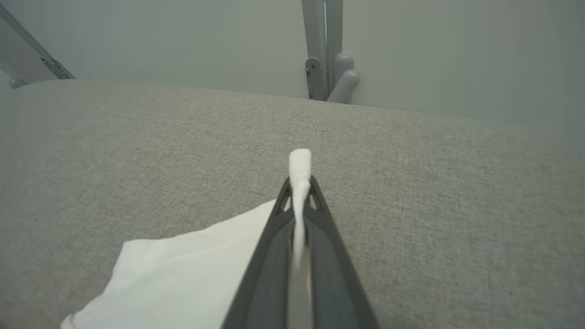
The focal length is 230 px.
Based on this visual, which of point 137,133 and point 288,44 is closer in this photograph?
point 137,133

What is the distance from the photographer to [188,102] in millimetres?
256

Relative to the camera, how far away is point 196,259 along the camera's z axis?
0.13 m

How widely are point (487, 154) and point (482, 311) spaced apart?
118 mm

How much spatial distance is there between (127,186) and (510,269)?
0.26 m

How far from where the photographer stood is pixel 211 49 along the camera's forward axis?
1.731 ft

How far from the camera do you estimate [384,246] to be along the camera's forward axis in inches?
5.12

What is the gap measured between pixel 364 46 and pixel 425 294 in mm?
440

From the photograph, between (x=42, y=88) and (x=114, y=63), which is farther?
(x=114, y=63)

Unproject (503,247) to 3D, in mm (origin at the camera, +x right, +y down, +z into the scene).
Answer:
(119, 48, 123)

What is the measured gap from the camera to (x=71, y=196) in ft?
0.59

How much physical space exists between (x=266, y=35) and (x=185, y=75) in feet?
0.94

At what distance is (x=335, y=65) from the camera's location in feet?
1.57

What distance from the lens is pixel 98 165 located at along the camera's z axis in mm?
202

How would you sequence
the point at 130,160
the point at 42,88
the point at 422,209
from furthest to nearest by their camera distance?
1. the point at 42,88
2. the point at 130,160
3. the point at 422,209

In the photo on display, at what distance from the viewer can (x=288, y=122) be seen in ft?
0.71

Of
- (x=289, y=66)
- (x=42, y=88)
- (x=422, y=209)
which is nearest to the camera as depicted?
(x=422, y=209)

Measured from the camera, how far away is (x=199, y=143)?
20.6 centimetres

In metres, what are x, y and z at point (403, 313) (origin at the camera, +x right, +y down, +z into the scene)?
(0.055, 0.074, 0.109)

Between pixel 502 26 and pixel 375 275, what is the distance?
0.45 meters

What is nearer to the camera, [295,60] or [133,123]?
[133,123]

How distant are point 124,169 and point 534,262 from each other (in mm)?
292

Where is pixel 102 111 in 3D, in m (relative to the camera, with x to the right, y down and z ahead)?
(-0.232, -0.064, 0.269)
